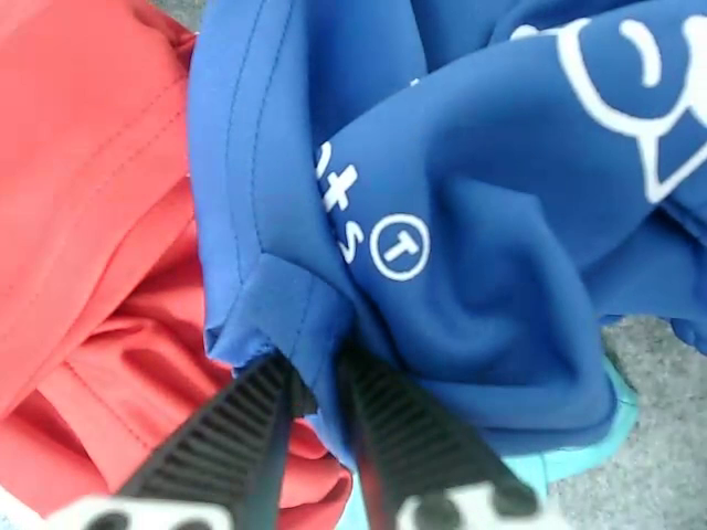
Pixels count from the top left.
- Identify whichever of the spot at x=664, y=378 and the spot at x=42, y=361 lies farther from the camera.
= spot at x=664, y=378
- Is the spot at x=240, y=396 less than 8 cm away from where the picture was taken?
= Nope
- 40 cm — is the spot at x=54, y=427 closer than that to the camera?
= Yep
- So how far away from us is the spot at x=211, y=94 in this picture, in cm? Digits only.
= 10.6
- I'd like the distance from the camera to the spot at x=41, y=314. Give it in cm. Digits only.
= 11.8
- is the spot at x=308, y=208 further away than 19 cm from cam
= Nope
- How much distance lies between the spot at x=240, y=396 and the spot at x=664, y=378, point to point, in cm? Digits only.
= 17.7
